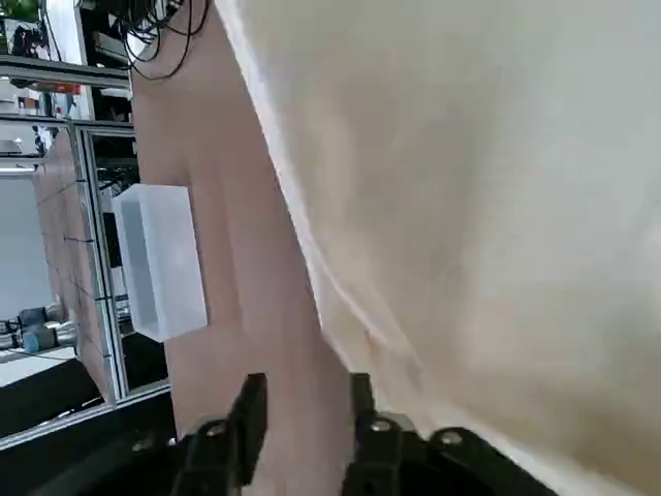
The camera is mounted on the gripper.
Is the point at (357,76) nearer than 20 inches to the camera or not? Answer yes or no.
yes

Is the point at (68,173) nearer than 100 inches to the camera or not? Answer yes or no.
yes

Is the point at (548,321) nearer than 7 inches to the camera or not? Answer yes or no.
no

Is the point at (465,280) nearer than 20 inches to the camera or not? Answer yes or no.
yes

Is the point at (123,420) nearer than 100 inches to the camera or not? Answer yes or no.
yes

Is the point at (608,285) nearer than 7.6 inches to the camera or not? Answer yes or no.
no

